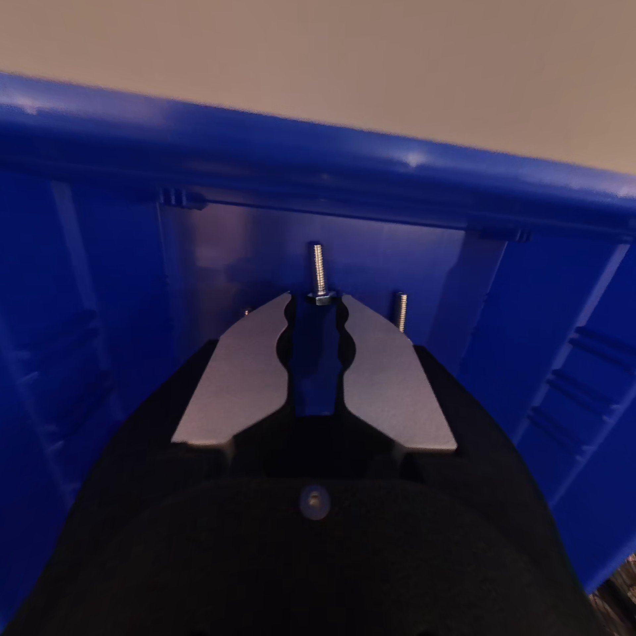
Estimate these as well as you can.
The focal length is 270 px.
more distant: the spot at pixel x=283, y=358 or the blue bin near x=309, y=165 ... The spot at pixel x=283, y=358.
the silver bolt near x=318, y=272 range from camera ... 5.3 in.
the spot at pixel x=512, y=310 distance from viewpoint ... 5.9 in.
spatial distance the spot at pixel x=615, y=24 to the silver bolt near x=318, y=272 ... 6.8 in.
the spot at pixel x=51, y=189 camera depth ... 2.7 in.
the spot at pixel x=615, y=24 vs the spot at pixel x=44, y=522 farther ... The spot at pixel x=615, y=24.
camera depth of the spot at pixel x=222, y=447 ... 2.4 in.
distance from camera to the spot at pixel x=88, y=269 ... 3.2 in.
